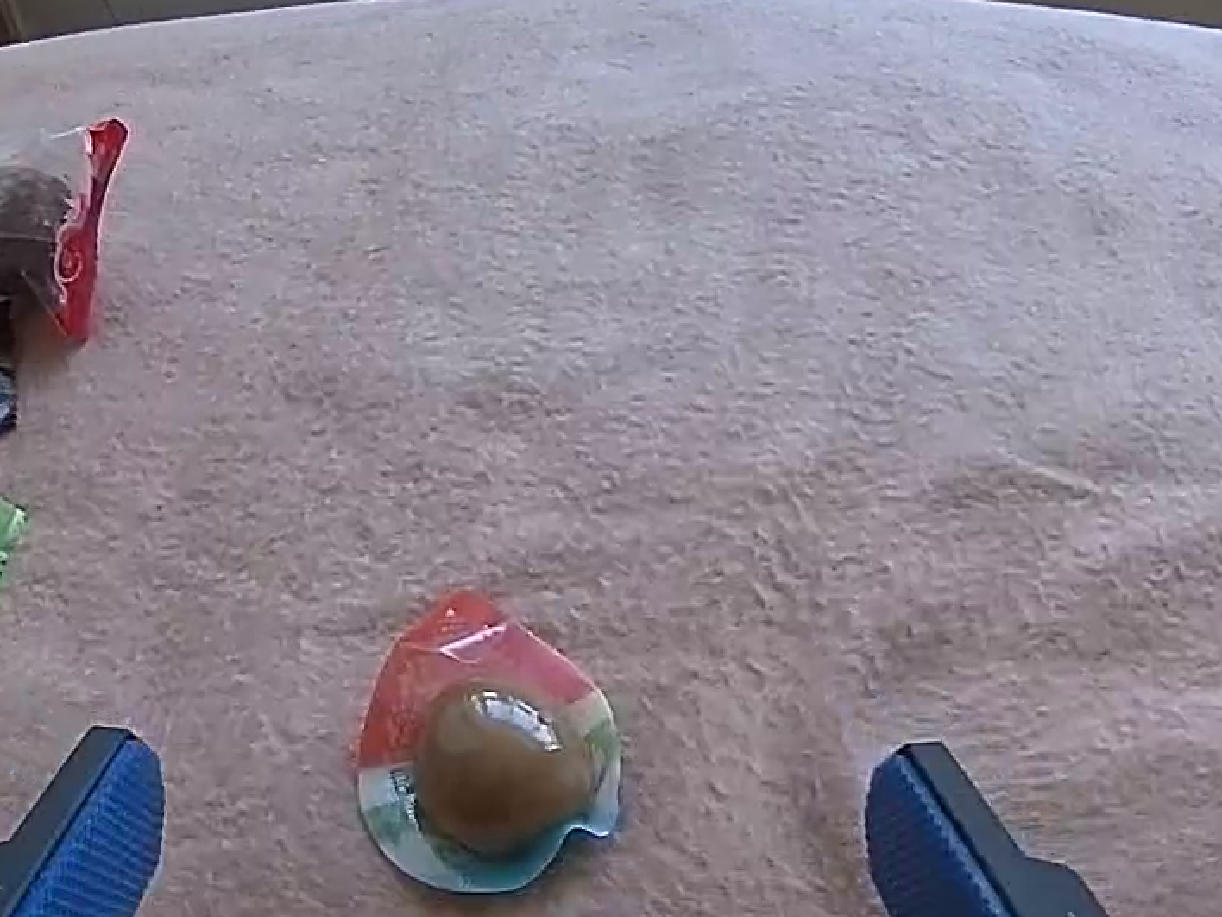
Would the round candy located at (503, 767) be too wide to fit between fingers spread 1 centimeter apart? yes
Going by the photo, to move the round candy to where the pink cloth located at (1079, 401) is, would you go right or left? right
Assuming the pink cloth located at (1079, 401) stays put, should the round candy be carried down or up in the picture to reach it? up
